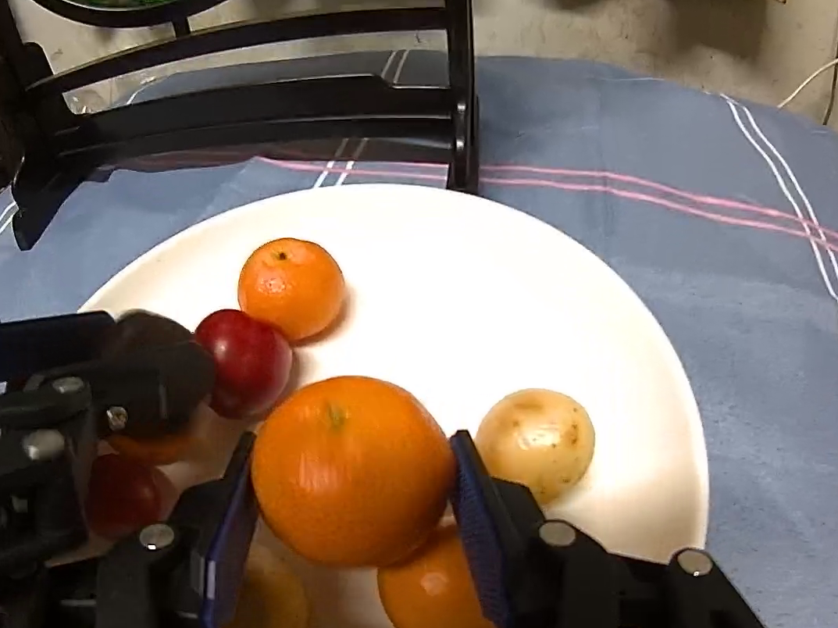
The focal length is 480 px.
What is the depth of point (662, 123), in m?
0.27
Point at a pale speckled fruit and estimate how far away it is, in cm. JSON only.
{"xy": [535, 438], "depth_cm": 12.5}
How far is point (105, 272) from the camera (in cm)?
25.7
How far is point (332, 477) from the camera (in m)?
0.09
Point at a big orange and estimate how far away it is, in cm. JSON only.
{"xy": [353, 469], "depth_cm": 8.9}
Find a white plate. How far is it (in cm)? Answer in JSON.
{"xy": [474, 304], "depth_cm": 19.5}
